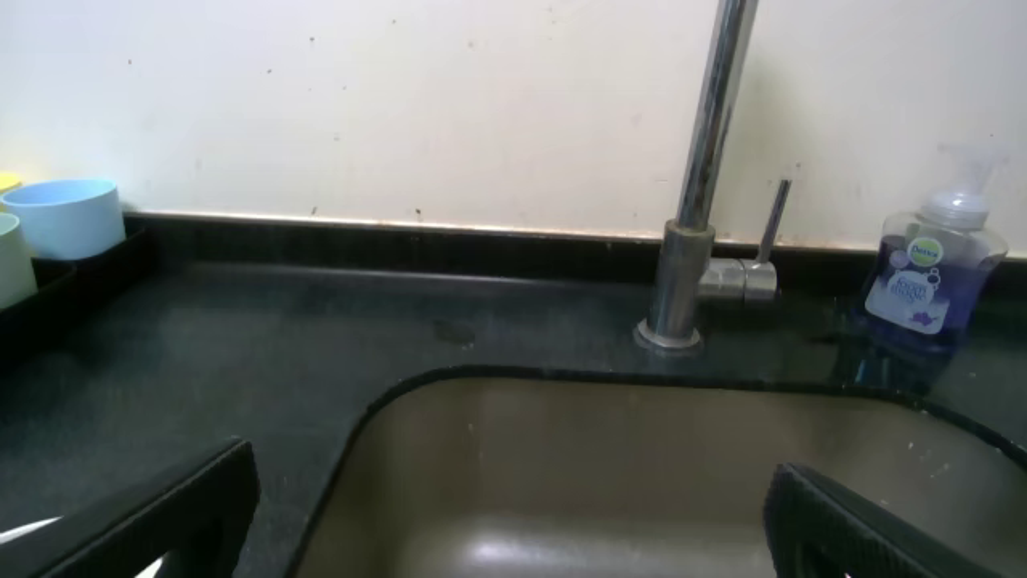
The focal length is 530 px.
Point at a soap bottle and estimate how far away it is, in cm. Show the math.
Position in the image: (939, 256)
Endpoints: (889, 345), (987, 156)
Size in the image = √((987 − 889)² + (345 − 156)²) = 213 px
Real size ≈ 15.0 cm
Depth = focal length × real size / size in the image = 530 × 15.0 / 213 = 37.3 cm
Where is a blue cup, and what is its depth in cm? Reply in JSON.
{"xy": [66, 209], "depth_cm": 40.8}
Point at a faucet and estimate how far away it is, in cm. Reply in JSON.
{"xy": [694, 275], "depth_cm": 37.2}
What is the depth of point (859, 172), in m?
0.45
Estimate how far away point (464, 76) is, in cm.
43.1
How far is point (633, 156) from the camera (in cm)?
45.5
